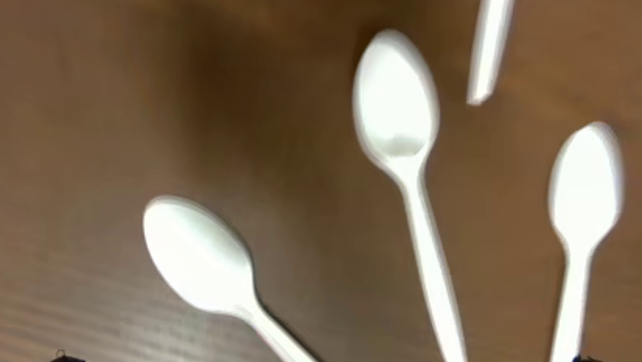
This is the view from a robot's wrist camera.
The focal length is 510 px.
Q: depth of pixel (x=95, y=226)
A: 9.2 inches
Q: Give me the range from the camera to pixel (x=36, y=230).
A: 9.1 inches
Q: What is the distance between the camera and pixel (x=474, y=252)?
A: 10.2 inches
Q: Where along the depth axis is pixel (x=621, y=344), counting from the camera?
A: 10.7 inches
